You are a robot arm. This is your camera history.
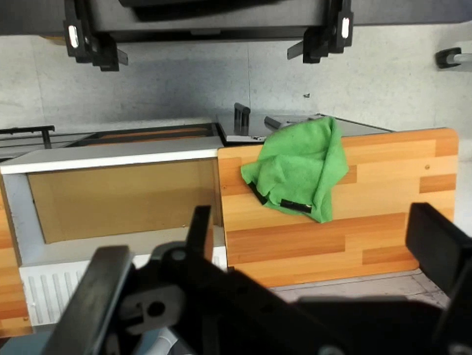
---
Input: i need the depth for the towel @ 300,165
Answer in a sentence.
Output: The towel @ 300,165 appears at a camera distance of 53.6 centimetres.
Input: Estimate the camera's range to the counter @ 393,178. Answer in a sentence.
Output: The range from the camera to the counter @ 393,178 is 58.3 centimetres.
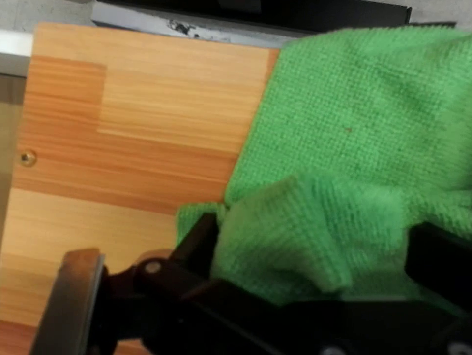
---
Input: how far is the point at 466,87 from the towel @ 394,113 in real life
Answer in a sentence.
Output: The vector from the towel @ 394,113 to the point at 466,87 has a length of 2.8 centimetres.
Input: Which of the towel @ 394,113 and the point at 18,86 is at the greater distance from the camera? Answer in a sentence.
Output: Of the towel @ 394,113 and the point at 18,86, the camera is farther from the point at 18,86.
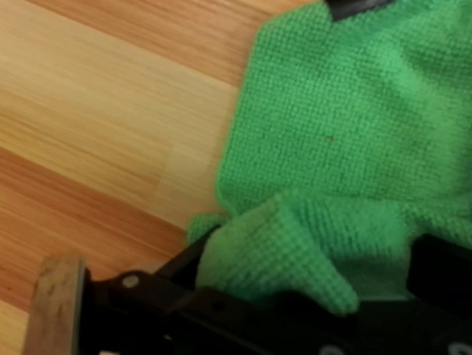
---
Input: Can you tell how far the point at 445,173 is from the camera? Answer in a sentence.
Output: In this image, the depth of the point at 445,173 is roughly 13.3 centimetres.
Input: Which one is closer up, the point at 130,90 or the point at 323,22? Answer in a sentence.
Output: When the point at 130,90 and the point at 323,22 are compared by distance to the camera, the closer is the point at 323,22.
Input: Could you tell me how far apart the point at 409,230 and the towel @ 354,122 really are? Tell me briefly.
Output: Straight-line distance, the point at 409,230 to the towel @ 354,122: 4.5 centimetres.
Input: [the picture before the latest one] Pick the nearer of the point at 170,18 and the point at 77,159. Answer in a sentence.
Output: Of the point at 170,18 and the point at 77,159, nearest the camera position is the point at 77,159.
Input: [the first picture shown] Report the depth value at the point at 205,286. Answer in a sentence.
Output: The range from the camera to the point at 205,286 is 9.3 centimetres.
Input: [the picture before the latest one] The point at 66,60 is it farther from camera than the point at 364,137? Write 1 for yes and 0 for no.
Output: 1
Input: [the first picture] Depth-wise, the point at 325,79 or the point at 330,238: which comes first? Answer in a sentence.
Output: Of the point at 325,79 and the point at 330,238, the shallower in depth is the point at 330,238.
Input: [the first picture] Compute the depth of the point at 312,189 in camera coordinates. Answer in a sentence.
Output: The point at 312,189 has a depth from the camera of 55.2 centimetres.
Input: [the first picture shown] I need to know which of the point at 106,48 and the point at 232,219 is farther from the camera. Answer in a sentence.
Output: Of the point at 106,48 and the point at 232,219, the one farther from the camera is the point at 232,219.
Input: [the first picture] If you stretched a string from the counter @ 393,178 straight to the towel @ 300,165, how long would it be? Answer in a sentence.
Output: Taking depth into account, the counter @ 393,178 and the towel @ 300,165 are 17.0 centimetres apart.
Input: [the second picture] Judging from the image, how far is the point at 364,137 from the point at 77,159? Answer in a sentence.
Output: A string stretched from the point at 364,137 to the point at 77,159 would measure 12.7 centimetres.
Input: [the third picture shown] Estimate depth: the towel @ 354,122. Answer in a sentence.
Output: Judging by eye, the towel @ 354,122 is 13.8 centimetres from the camera.
